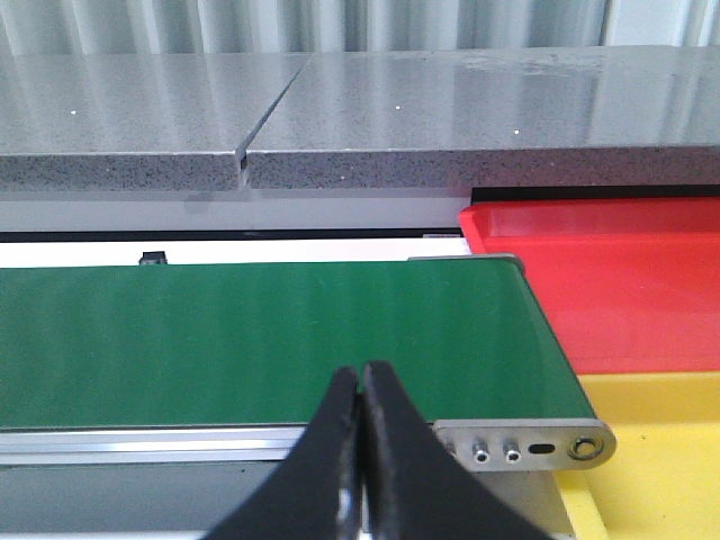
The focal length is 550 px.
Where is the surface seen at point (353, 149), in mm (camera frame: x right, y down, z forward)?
(-3, -101, 518)

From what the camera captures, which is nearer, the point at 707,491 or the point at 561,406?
the point at 561,406

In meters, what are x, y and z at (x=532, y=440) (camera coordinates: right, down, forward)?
(0.078, 0.082, 0.248)

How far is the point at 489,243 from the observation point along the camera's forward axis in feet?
1.79

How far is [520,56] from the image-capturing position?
94.0cm

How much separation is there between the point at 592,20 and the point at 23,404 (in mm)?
1083

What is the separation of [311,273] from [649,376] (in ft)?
0.71

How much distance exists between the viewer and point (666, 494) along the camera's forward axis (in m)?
0.29

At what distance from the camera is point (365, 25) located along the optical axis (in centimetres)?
105.4

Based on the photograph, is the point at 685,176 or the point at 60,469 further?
the point at 685,176

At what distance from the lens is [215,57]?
39.60 inches

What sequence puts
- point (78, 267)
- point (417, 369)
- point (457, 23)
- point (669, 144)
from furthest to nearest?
1. point (457, 23)
2. point (669, 144)
3. point (78, 267)
4. point (417, 369)

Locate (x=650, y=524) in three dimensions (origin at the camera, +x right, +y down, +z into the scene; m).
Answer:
(0.147, 0.134, 0.279)

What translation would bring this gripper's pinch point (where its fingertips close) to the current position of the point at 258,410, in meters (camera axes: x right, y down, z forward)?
(-0.049, 0.040, 0.144)

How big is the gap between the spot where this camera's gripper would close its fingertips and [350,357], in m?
0.18

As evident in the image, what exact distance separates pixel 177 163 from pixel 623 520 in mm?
442

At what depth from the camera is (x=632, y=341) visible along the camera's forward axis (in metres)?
0.41

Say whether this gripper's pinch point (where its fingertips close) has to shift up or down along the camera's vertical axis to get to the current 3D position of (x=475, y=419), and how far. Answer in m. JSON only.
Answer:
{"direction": "down", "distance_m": 0.042}

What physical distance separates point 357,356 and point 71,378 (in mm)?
146

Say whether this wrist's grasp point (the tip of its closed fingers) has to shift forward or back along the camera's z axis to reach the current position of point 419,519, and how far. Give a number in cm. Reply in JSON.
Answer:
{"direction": "back", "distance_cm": 5.3}

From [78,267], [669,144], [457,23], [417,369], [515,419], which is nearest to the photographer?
[515,419]

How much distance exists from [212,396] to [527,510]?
16.8 cm

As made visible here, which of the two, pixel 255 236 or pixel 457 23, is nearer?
pixel 255 236

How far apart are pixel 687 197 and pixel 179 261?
0.49 m

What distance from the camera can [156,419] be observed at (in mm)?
257

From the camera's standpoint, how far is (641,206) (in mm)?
540

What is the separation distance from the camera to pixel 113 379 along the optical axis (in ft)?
0.93
